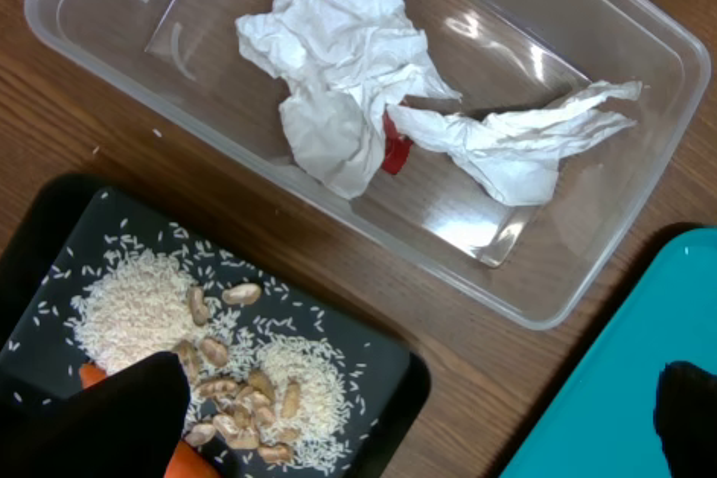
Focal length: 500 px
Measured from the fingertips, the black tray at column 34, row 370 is 36.1 centimetres away.
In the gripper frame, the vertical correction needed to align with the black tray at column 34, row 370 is 17.3 centimetres down.
